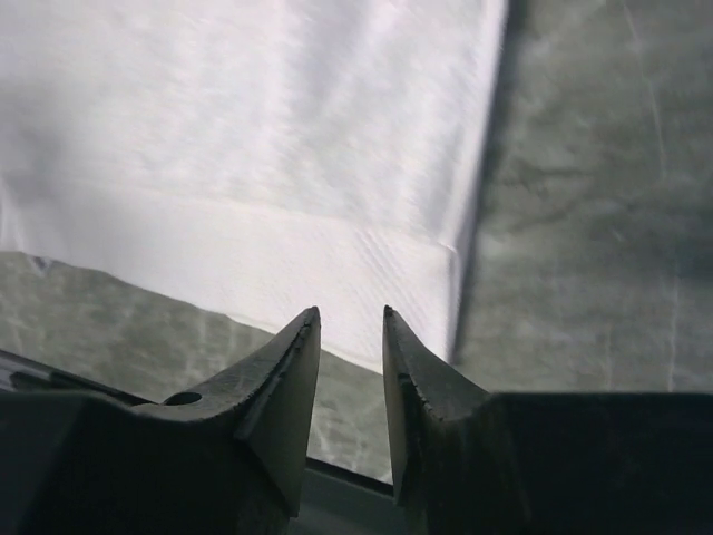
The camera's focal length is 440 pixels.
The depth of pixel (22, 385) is 51.5 cm.
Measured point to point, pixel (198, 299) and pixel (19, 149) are 19.7 cm apart.
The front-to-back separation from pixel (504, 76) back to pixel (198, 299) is 13.9 cm.
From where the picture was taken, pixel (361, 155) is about 19.8 cm away.
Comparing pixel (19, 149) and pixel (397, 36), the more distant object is pixel (19, 149).
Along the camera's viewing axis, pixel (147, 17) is 22.3 cm out.
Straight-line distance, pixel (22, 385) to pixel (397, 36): 59.1 cm.
